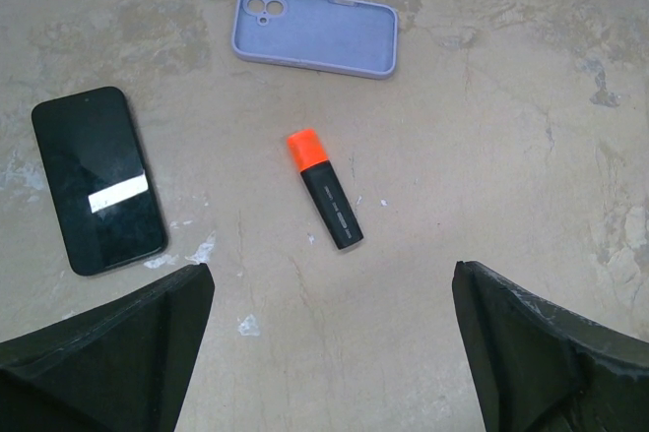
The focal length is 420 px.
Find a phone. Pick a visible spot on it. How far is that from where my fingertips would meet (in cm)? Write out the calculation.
Where the fingertips would meet: pixel (333, 271), depth ≈ 14.8 cm
Phone: pixel (100, 179), depth ≈ 33.1 cm
Forward = object depth - fingertip depth = 33.1 - 14.8 = 18.3 cm
Right of the fingertips ≈ -19.3 cm
Down from the fingertips ≈ -4.1 cm
Straight-line distance = sqrt(forward^2 + right^2 + down^2) = sqrt(18.3^2 + (-19.3)^2 + (-4.1)^2) = 26.9 cm
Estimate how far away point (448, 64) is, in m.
0.419
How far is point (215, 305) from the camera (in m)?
0.331
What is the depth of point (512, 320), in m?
0.098
